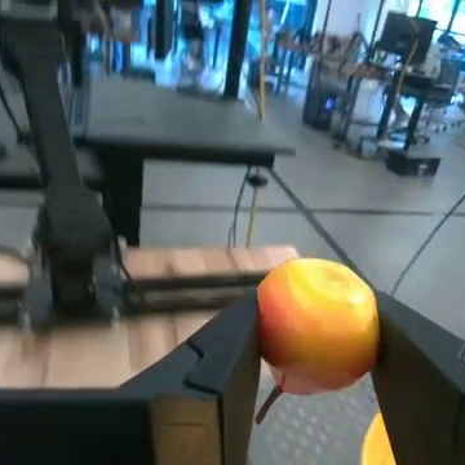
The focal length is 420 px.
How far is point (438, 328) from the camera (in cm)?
8.3
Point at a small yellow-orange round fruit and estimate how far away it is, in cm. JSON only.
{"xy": [315, 297], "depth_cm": 9.2}
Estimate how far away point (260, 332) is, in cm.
9.3
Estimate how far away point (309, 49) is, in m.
5.49
